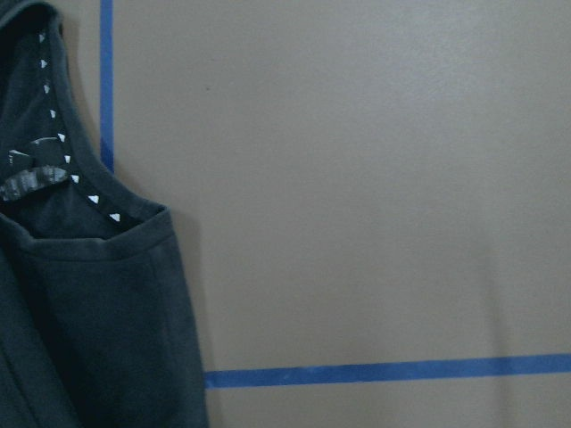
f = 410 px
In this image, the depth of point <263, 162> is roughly 10.3 inches.
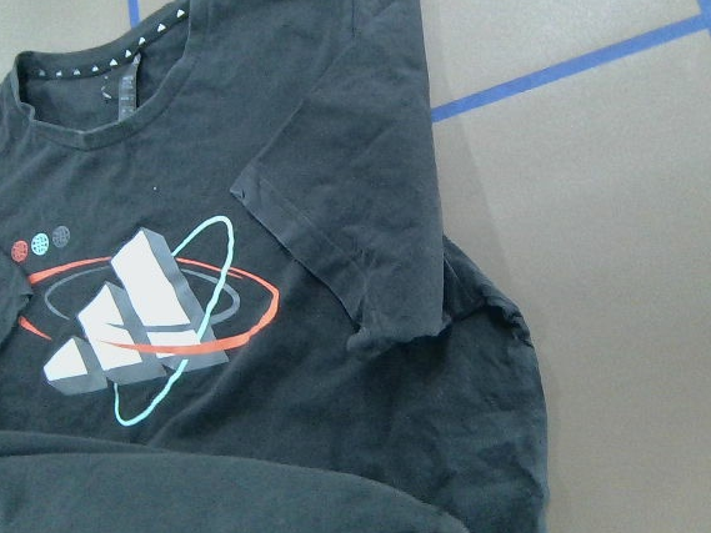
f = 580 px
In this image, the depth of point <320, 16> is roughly 16.6 inches.
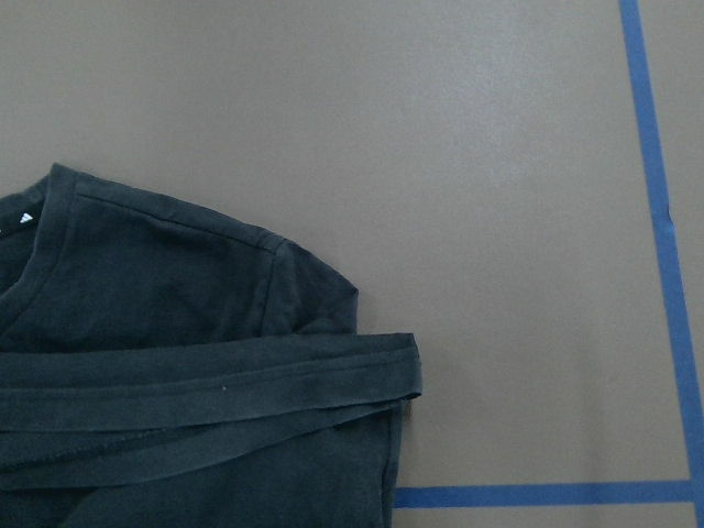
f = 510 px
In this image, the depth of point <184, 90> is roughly 12.0 inches.
